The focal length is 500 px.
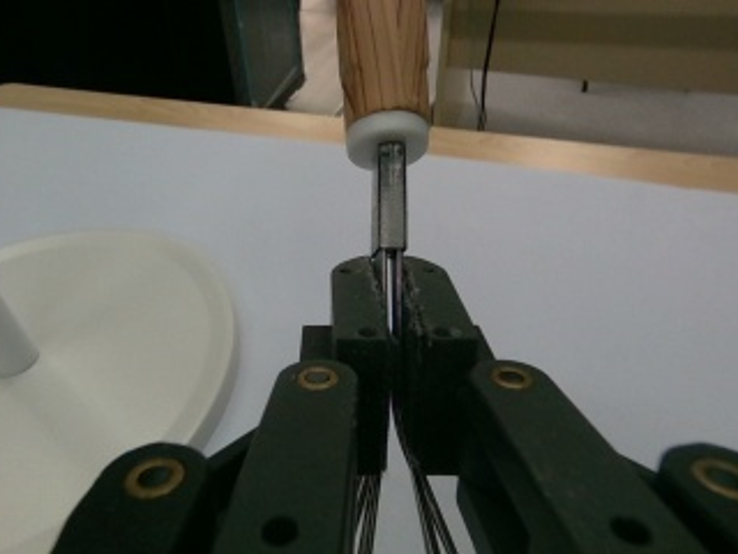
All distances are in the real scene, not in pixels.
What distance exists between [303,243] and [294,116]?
8.40 inches

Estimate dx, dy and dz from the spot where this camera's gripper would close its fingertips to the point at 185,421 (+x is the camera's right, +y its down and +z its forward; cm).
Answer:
(-8.1, 5.4, 9.5)

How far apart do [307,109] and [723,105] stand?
166.0 centimetres

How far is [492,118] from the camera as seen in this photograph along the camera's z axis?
2.03 metres

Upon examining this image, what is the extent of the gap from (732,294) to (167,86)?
1.59m

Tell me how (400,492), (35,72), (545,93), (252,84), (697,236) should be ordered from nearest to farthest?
(400,492) → (697,236) → (35,72) → (252,84) → (545,93)

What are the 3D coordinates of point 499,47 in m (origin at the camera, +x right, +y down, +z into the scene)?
(0.359, -0.635, 1.399)

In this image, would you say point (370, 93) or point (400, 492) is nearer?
point (370, 93)

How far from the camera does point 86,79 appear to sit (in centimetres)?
142.4

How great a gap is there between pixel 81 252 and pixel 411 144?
0.24 metres

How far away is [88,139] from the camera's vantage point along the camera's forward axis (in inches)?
16.62

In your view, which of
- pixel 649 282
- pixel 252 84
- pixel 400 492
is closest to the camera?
pixel 400 492

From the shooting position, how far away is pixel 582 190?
1.155 feet

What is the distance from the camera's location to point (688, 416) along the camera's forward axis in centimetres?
22.0

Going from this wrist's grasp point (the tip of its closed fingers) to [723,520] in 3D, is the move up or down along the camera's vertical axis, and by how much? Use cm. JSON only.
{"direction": "down", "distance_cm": 1.8}

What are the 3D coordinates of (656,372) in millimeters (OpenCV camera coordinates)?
(133, 44, 237)

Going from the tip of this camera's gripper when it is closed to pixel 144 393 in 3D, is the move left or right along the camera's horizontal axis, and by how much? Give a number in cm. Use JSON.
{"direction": "left", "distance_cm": 10.4}

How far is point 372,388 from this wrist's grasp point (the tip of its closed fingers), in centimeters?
3.3

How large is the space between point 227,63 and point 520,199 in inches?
53.11

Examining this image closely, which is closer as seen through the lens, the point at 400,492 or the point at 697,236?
the point at 400,492

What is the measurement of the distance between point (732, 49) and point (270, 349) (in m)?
1.52

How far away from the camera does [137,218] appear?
0.34 m

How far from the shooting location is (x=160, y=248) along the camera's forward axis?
29.4cm

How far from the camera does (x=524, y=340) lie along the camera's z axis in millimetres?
253

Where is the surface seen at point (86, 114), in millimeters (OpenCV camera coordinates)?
(-290, -167, 499)

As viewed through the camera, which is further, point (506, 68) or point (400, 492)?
point (506, 68)

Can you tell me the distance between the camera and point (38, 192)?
36.6cm
